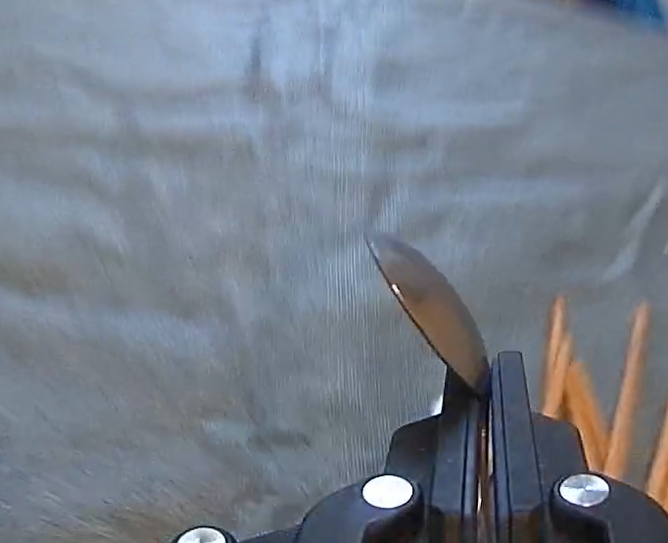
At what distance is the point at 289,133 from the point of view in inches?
11.61

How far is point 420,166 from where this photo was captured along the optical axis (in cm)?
29.5

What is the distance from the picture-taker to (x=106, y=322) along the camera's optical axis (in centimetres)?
22.2

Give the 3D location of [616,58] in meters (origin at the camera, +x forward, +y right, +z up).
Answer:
(0.396, 0.208, 0.161)

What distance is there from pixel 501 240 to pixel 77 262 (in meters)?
0.189

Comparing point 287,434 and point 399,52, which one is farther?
point 399,52

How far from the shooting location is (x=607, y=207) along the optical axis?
11.63 inches

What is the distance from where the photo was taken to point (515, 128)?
324mm

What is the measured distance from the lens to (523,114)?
0.333 m

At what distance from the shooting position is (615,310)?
0.257 m

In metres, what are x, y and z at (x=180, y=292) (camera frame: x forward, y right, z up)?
(0.235, -0.061, -0.009)

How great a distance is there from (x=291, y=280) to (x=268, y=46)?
16.3 centimetres

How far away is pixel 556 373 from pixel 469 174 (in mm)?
114

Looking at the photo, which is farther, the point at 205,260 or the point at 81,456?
the point at 205,260

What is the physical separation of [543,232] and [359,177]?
0.305 ft

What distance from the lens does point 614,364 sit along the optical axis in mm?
238

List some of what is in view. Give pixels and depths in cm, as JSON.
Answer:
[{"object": "metal spoon", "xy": [430, 306], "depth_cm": 10.5}]
